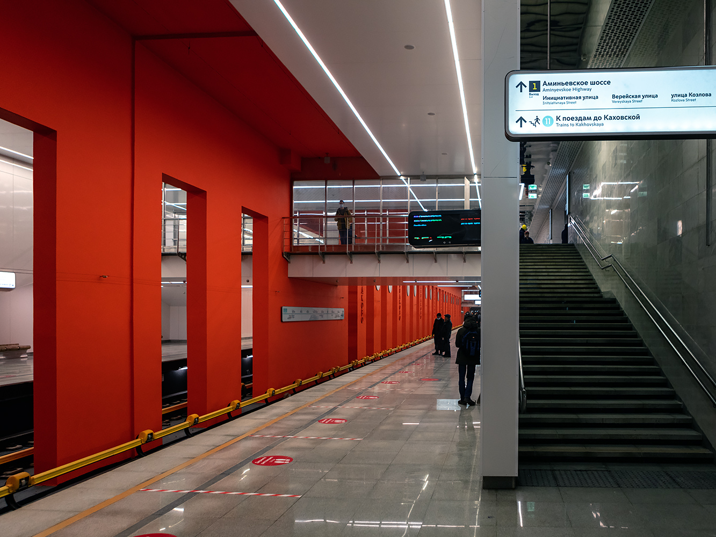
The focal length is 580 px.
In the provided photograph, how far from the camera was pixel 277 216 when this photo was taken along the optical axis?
525 inches

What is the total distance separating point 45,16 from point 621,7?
23.2 feet

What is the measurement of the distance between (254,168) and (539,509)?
29.2ft

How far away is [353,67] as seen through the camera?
7879 mm

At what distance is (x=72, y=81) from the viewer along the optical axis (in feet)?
21.3

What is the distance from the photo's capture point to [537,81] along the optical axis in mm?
4383

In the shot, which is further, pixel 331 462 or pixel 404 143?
pixel 404 143

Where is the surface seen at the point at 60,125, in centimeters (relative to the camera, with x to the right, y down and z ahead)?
(-324, -156, 629)

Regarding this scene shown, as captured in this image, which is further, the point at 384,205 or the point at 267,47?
the point at 384,205

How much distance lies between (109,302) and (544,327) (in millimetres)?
6770

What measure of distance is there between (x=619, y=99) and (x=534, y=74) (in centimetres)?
63

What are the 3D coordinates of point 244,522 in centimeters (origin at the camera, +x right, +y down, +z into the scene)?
(-90, 202, 464)

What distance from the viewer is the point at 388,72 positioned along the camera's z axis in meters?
8.04

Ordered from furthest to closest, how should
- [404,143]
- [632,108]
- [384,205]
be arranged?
1. [384,205]
2. [404,143]
3. [632,108]

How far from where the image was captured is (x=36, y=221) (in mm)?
6264

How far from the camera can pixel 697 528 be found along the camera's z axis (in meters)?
4.45

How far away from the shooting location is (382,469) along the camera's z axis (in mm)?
6166

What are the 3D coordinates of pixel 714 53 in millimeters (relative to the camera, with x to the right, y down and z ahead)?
(3706, -2240, 6161)

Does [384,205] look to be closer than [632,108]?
No

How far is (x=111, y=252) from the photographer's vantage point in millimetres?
7113

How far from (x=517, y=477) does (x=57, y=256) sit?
522 centimetres

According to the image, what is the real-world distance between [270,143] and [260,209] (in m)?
1.76

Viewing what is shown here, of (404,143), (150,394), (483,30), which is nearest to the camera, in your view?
(483,30)
